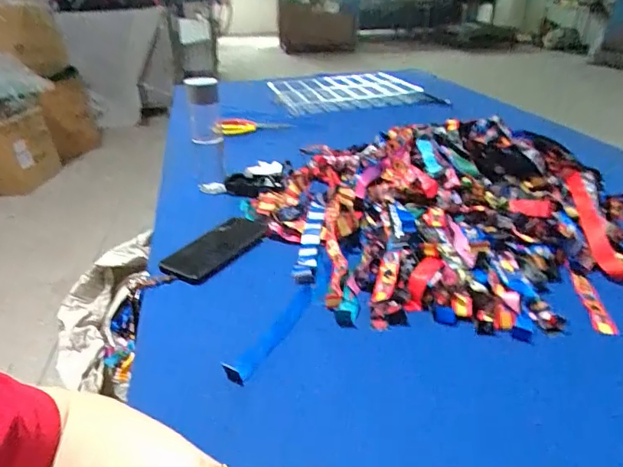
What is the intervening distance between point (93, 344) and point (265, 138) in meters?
0.684

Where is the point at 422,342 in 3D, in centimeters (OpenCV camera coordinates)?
(12.6, 12.4, 51.3)

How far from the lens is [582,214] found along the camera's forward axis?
638 mm

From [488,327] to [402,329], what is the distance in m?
0.092

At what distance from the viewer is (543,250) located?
596 mm

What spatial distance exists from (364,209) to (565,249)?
0.912 feet

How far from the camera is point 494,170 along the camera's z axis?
724mm

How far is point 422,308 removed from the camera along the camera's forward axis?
528 mm

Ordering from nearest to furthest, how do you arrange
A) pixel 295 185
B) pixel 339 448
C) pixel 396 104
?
1. pixel 339 448
2. pixel 295 185
3. pixel 396 104

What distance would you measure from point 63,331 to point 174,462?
1043 millimetres

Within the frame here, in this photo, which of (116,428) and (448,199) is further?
(448,199)

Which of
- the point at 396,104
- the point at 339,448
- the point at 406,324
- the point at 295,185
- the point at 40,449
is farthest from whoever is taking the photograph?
the point at 396,104

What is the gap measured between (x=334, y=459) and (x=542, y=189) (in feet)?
1.634

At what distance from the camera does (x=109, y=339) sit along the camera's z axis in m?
1.140

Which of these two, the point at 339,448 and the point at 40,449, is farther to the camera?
the point at 339,448

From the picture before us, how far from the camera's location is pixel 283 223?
0.703 m

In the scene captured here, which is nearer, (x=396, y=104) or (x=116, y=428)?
(x=116, y=428)

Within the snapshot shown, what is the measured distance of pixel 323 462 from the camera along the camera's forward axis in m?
0.599

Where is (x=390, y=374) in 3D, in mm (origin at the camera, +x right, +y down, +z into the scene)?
(94, 168, 537)

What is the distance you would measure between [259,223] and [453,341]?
362mm

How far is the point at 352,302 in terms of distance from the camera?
1.765 ft

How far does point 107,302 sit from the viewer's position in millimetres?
1238

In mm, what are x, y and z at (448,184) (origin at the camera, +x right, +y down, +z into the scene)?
(195, -70, 644)
